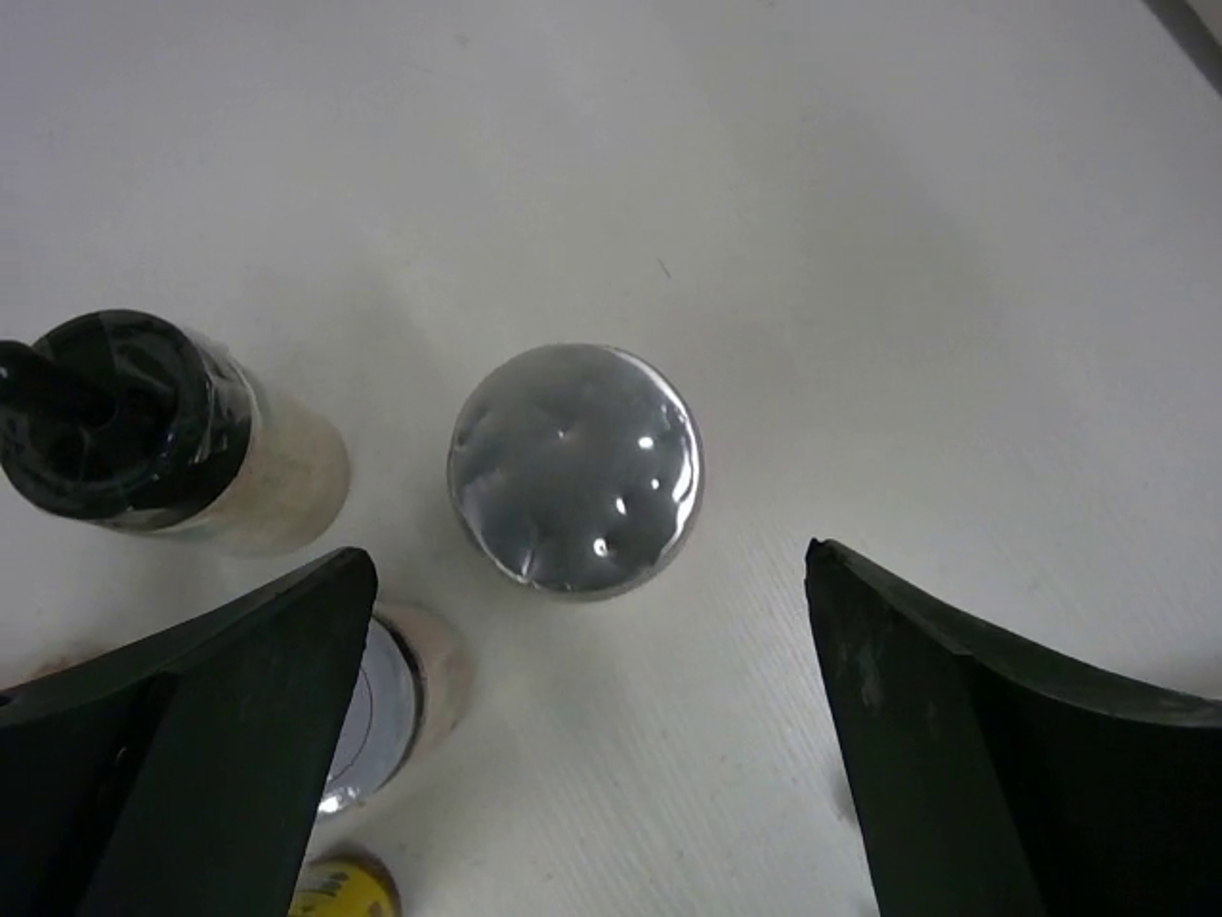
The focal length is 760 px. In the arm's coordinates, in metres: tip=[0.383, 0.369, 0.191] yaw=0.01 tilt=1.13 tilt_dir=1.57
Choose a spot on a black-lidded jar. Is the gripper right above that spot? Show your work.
Black-lidded jar: at (205, 453)
Going straight down, the gripper lands at: (589, 568)
Gap right in the picture ≈ -0.109 m
Gap up in the picture ≈ 0.038 m
Picture right, in the arm's axes = (cos(yaw), sin(yaw)) = (cos(0.01), sin(0.01)) = (1.000, 0.010)
Picture up, in the arm's axes = (-sin(yaw), cos(yaw)) = (-0.010, 1.000)
Move = gap right × picture right + gap up × picture up = -0.109 × (1.000, 0.010) + 0.038 × (-0.010, 1.000) = (-0.109, 0.037) m
Target = tip + move = (0.383, 0.369) + (-0.109, 0.037) = (0.274, 0.406) m
Distance to move = √((-0.109)² + 0.037²) = 0.115 m
Lined up (within 0.02 m)? 0.115 ≥ 0.02, so no
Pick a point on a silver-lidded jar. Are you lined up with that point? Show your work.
Silver-lidded jar: at (575, 447)
Going straight down, the gripper lands at: (589, 568)
Gap right in the picture ≈ -0.004 m
Gap up in the picture ≈ 0.026 m
Picture right, in the arm's axes = (cos(yaw), sin(yaw)) = (cos(0.01), sin(0.01)) = (1.000, 0.010)
Picture up, in the arm's axes = (-sin(yaw), cos(yaw)) = (-0.010, 1.000)
Move = gap right × picture right + gap up × picture up = -0.004 × (1.000, 0.010) + 0.026 × (-0.010, 1.000) = (-0.004, 0.026) m
Target = tip + move = (0.383, 0.369) + (-0.004, 0.026) = (0.379, 0.395) m
Distance to move = √((-0.004)² + 0.026²) = 0.026 m
Lined up (within 0.02 m)? 0.026 ≥ 0.02, so no
